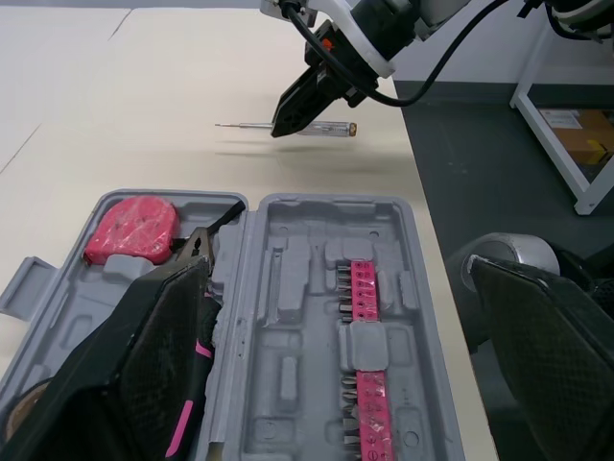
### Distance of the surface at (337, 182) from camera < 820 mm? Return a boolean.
True

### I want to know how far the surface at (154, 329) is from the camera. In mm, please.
66 mm

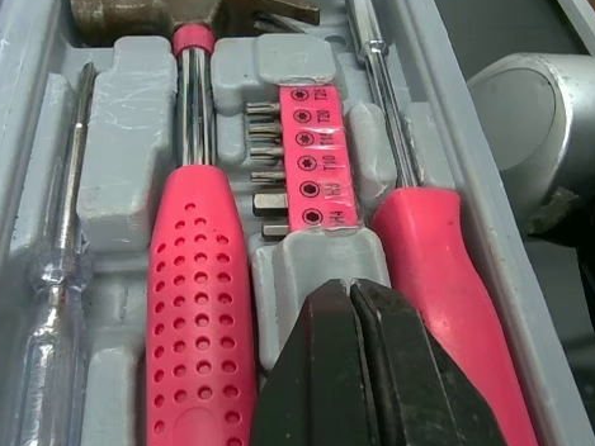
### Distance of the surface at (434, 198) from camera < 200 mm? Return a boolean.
True

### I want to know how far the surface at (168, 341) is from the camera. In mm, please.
95 mm

